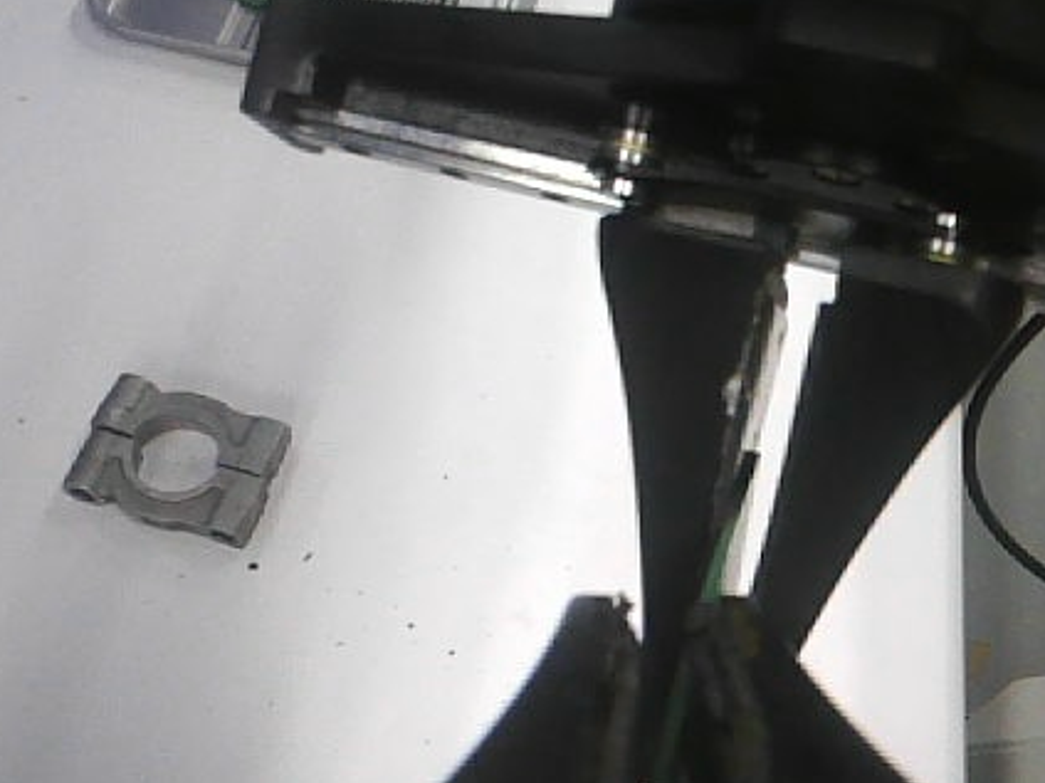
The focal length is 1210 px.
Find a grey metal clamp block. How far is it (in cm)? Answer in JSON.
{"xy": [223, 507], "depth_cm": 34.7}
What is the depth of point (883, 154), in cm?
15.1
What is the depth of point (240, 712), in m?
0.330
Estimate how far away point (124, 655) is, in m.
0.333
